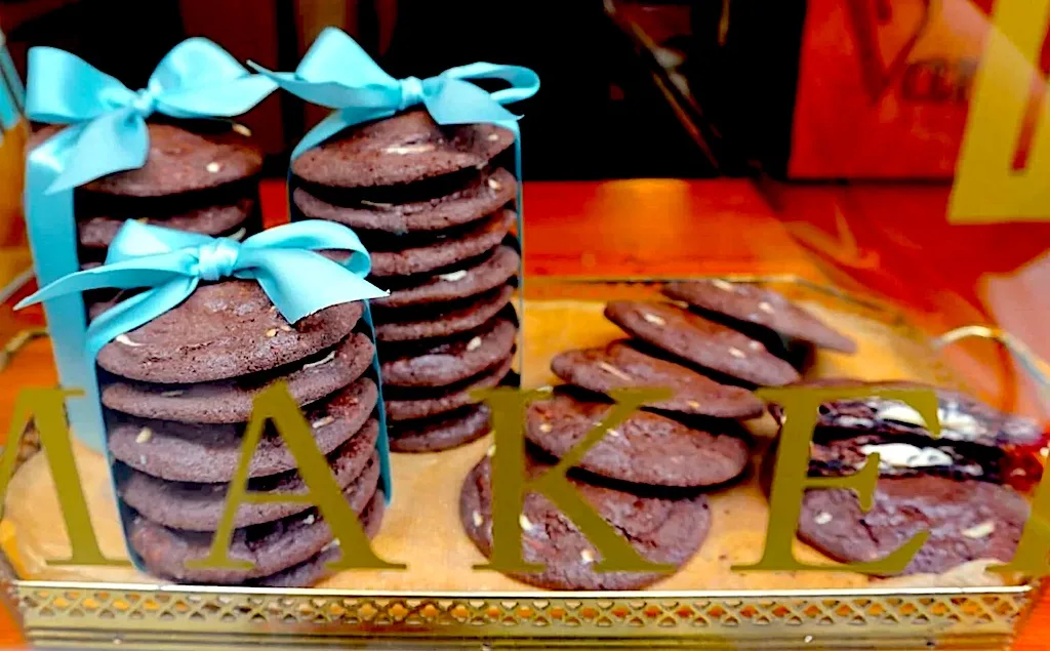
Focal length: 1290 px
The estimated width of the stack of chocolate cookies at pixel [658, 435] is 8 cm.
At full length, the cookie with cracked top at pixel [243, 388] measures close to 9 cm.
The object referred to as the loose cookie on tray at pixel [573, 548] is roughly 9 cm long.
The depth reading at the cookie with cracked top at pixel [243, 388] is 41 cm.
